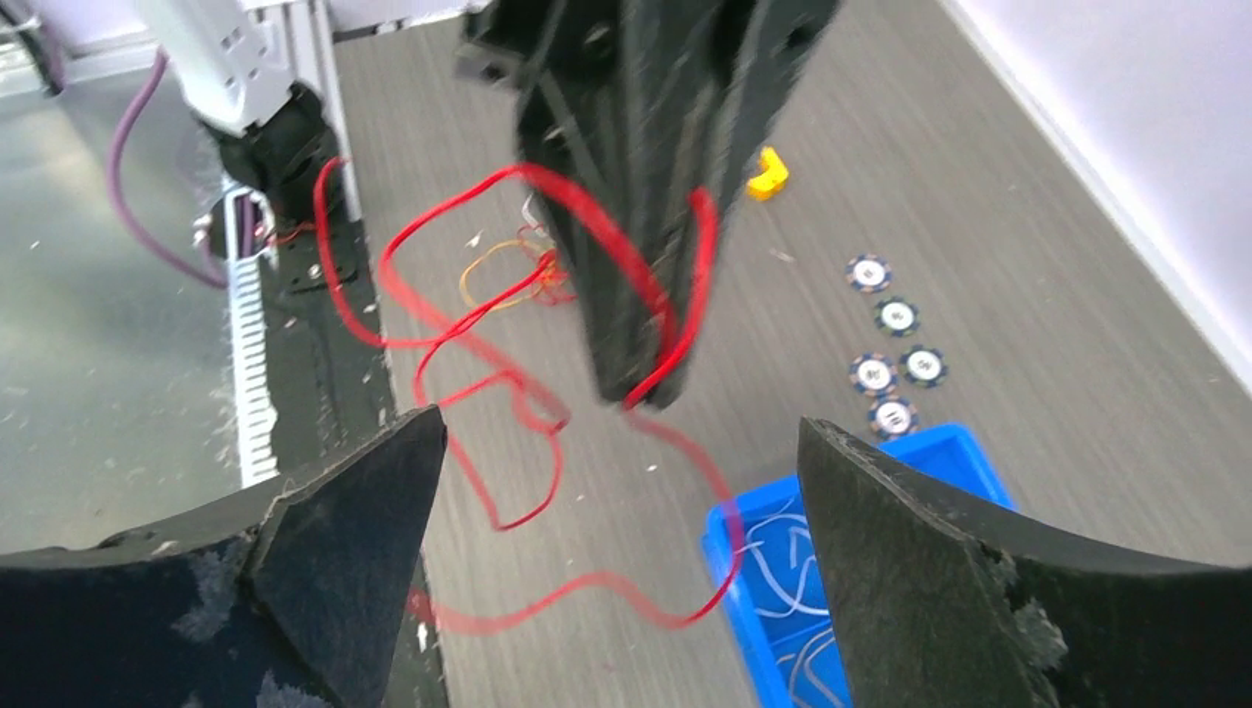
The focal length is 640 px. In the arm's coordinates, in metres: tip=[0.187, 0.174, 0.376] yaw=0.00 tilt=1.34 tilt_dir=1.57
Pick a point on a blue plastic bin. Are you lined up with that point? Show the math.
Blue plastic bin: at (775, 598)
Spot straight below the gripper: (617, 594)
Gap right in the picture ~ 0.117 m
Gap up in the picture ~ -0.003 m
Picture right, in the arm's axes = (cos(yaw), sin(yaw)) = (cos(0.00), sin(0.00)) = (1.000, 0.000)
Picture up, in the arm's axes = (-sin(yaw), cos(yaw)) = (0.000, 1.000)
Move = gap right * picture right + gap up * picture up = 0.117 * (1.000, 0.000) + (-0.003) * (0.000, 1.000) = (0.117, -0.003) m
New position = tip + move = (0.187, 0.174) + (0.117, -0.003) = (0.304, 0.171) m
Length of the move = sqrt(0.117**2 + (-0.003)**2) = 0.117 m
Lined up (within 0.02 m)? 0.117 >= 0.02, so no
